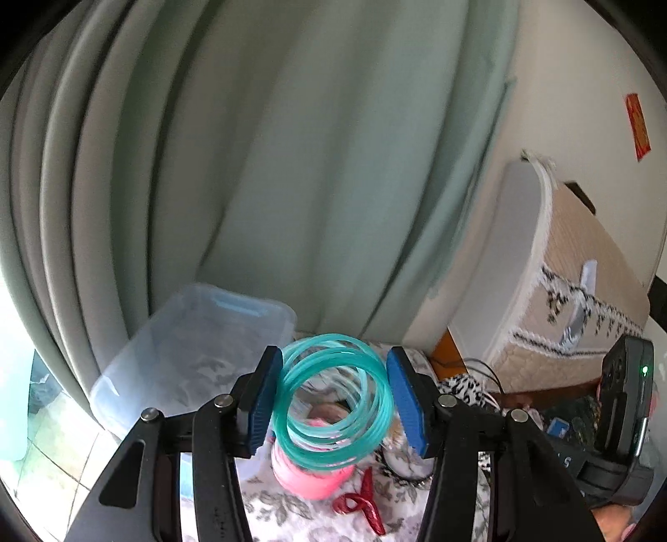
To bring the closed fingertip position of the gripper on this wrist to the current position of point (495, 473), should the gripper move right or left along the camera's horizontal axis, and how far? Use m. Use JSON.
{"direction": "right", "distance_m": 0.051}

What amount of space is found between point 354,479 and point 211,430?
14.87 inches

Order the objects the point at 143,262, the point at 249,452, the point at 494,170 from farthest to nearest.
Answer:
the point at 494,170 > the point at 143,262 > the point at 249,452

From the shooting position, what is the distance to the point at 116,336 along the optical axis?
0.845 ft

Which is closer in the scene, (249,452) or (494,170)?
(249,452)

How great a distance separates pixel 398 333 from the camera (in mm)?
653

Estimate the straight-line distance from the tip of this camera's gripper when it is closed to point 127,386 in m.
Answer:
0.294

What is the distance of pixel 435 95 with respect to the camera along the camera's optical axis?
324 mm

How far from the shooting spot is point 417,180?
0.410 metres

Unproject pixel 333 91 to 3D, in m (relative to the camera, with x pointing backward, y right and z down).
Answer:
(-0.328, 0.003, -0.317)

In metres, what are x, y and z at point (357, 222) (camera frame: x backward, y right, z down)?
(-0.459, 0.047, -0.117)

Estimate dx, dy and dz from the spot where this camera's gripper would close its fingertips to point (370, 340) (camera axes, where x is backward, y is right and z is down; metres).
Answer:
(-0.514, 0.098, 0.103)

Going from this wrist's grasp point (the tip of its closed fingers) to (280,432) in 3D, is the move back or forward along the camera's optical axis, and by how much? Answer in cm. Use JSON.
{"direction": "back", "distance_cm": 2.4}

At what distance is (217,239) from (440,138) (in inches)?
18.25

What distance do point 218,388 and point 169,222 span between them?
314 millimetres

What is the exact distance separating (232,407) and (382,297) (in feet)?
1.691

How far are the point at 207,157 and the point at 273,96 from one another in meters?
0.147

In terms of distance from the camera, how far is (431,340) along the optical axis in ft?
2.122

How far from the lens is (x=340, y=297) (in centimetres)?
54.1

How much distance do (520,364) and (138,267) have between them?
77.9cm

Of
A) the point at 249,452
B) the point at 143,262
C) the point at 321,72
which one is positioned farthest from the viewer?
the point at 143,262

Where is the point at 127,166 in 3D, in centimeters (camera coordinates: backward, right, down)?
(-23.4, -27.5, -16.2)

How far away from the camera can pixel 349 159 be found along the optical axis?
0.401 metres

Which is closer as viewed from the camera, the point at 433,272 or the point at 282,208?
the point at 282,208

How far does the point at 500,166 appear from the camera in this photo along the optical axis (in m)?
0.443

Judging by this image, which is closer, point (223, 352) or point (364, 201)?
point (364, 201)

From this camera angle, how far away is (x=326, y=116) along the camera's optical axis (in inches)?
13.87
